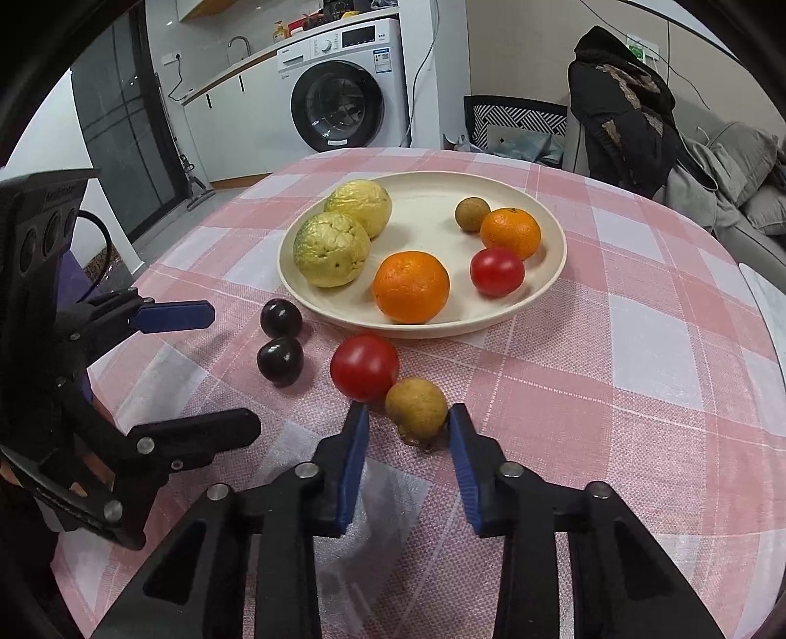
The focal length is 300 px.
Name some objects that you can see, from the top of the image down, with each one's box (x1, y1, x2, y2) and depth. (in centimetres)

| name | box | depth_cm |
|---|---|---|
| cream oval plate | [278, 172, 567, 339] | 23.3 |
| orange citrus fruit | [479, 207, 541, 260] | 17.0 |
| red cherry tomato | [470, 248, 525, 297] | 15.6 |
| orange citrus fruit | [372, 251, 450, 324] | 14.4 |
| black cherry tomato | [260, 298, 303, 338] | 15.5 |
| red cherry tomato | [330, 334, 399, 403] | 12.3 |
| black cherry tomato | [257, 336, 304, 387] | 13.8 |

